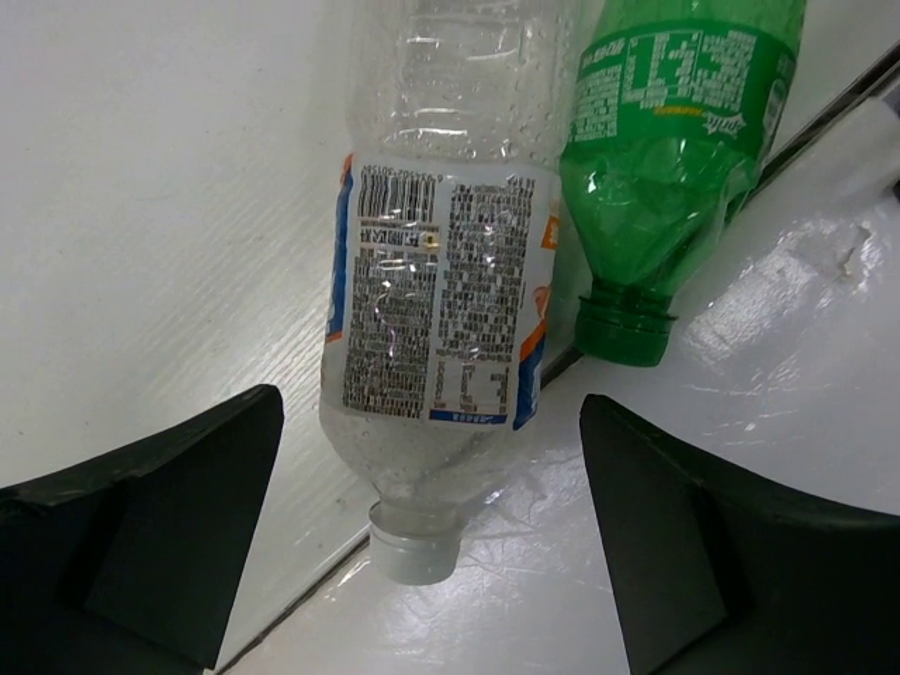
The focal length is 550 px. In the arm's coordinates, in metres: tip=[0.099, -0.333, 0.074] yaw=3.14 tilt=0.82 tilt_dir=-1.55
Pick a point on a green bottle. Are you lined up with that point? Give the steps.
Green bottle: at (682, 78)
Spot straight below the gripper: (427, 403)
Offset right in the image ≈ 0.067 m
Offset up in the image ≈ 0.087 m
Image right, in the arm's axes = (cos(yaw), sin(yaw)) = (cos(3.14), sin(3.14)) = (-1.000, 0.002)
Image up, in the arm's axes = (-sin(yaw), cos(yaw)) = (-0.002, -1.000)
Move = offset right * image right + offset up * image up = 0.067 * (-1.000, 0.002) + 0.087 * (-0.002, -1.000) = (-0.067, -0.087) m
Target = tip + move = (0.099, -0.333) + (-0.067, -0.087) = (0.032, -0.420) m
Distance to move = sqrt((-0.067)^2 + (-0.087)^2) = 0.110 m
Lined up (within 0.02 m)? 0.110 >= 0.02, so no
